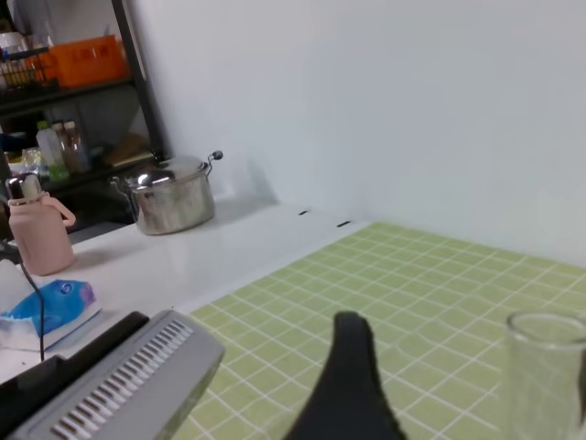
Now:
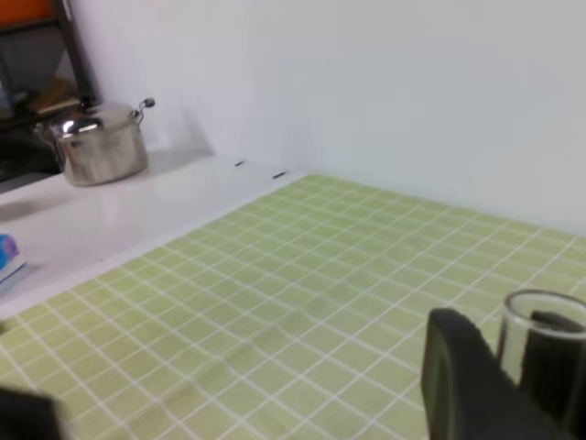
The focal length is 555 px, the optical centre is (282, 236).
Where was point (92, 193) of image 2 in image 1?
[163, 242]
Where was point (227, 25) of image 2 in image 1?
[293, 80]
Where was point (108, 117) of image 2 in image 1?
[179, 170]
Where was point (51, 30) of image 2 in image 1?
[127, 89]
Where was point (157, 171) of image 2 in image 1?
[223, 220]
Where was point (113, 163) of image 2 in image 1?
[183, 213]
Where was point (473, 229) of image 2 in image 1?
[553, 280]
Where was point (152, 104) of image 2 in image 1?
[220, 156]
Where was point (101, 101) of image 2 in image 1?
[172, 154]
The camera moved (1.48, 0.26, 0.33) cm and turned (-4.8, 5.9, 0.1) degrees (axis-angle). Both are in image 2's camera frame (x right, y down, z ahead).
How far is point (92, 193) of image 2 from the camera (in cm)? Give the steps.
In image 1: (163, 242)
Lens distortion: small
Corrected for the turn = (163, 242) rotated by (4.8, -5.9, -0.1) degrees = (101, 195)
Parallax in x = 101 - 92 = 9 px, too small to triangulate
Depth by eye ~ 123.3 cm
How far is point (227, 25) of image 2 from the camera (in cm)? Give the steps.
In image 1: (293, 80)
Lens distortion: small
Corrected for the turn = (293, 80) rotated by (4.8, -5.9, -0.1) degrees = (235, 28)
Parallax in x = 235 - 227 = 8 px, too small to triangulate
Depth by eye ~ 116.3 cm
